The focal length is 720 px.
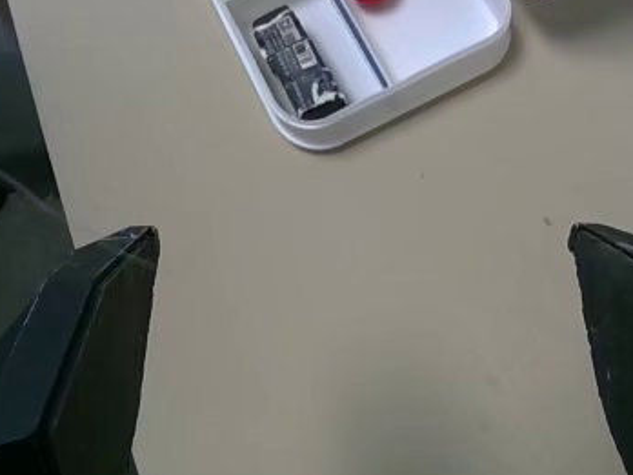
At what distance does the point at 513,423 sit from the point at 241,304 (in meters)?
0.089

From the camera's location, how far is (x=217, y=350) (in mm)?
225

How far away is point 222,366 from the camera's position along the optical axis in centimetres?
22.3

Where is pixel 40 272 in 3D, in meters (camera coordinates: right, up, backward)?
(-0.439, -0.055, -1.137)

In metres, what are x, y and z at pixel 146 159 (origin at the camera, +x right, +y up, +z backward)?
(-0.060, 0.028, -0.251)

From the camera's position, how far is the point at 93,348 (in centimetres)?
9.1

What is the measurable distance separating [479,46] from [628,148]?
5.6cm

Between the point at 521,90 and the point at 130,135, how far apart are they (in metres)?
0.136

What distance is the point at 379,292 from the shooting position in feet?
0.728

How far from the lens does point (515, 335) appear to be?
0.211 meters

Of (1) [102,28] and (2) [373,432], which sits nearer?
(2) [373,432]

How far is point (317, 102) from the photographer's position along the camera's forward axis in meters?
0.236

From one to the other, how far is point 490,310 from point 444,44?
0.091 meters

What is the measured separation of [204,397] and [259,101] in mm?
102

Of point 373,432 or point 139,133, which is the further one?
point 139,133

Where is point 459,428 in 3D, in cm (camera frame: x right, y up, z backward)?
(4.0, -5.4, -20.6)

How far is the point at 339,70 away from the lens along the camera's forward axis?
0.244m

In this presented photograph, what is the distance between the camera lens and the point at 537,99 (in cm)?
23.2

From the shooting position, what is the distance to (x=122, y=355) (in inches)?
4.06

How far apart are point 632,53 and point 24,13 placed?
0.227 metres
